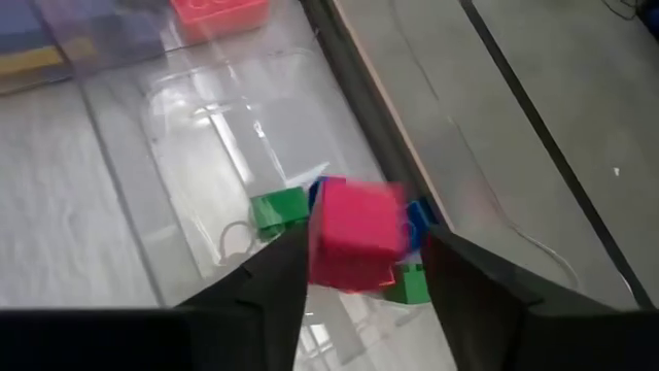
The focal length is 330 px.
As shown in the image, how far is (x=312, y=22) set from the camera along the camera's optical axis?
10.93 inches

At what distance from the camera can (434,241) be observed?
9.4 centimetres

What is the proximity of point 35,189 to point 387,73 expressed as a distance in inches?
10.08

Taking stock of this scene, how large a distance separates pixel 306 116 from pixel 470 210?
0.487 feet

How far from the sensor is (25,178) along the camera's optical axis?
0.657 ft

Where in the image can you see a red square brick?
(355, 235)

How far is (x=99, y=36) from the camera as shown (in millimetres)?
204

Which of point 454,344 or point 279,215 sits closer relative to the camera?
point 454,344

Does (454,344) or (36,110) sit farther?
(36,110)

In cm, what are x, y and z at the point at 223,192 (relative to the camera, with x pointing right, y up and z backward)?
(-7.2, -0.4, -22.9)

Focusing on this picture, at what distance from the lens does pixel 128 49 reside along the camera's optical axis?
22.4cm

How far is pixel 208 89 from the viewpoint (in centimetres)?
24.3

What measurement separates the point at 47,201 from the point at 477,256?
239 millimetres

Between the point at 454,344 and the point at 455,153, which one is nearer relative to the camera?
the point at 454,344

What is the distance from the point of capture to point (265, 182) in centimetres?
23.7

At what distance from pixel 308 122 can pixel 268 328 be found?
0.208 m

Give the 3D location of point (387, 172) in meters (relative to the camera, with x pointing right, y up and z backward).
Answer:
(0.045, 0.011, -0.261)

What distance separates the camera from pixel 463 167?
10.84 inches

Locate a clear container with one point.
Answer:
(206, 113)
